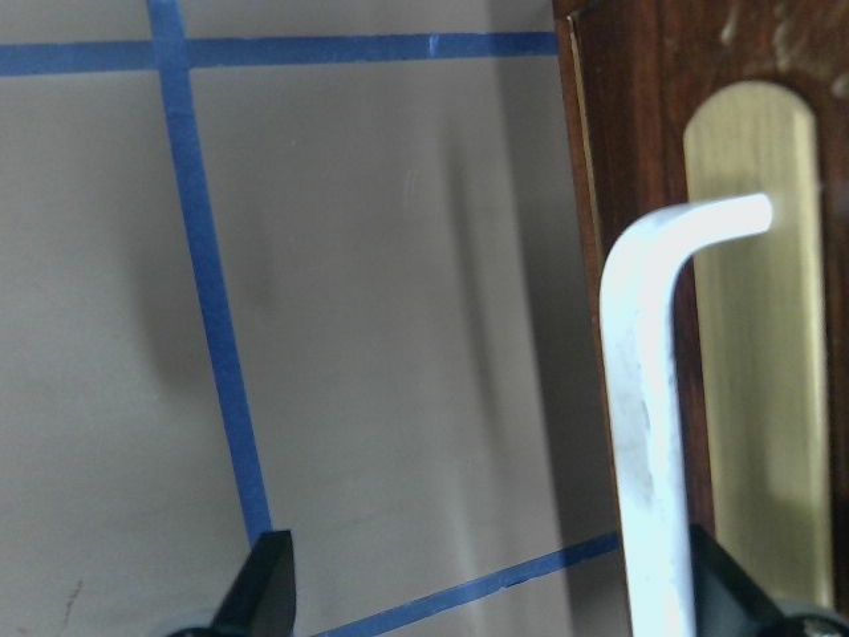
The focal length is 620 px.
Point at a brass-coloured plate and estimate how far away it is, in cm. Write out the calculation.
Location: (750, 140)
Opposite edges: (746, 82), (777, 596)
Size in the image = √((777 - 746)² + (596 - 82)²) = 515 px
Real size ≈ 12.6 cm
Depth = focal length × real size / size in the image = 620 × 12.6 / 515 = 15.2 cm
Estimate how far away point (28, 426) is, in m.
0.216
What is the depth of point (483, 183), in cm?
26.7
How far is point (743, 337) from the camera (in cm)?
15.1
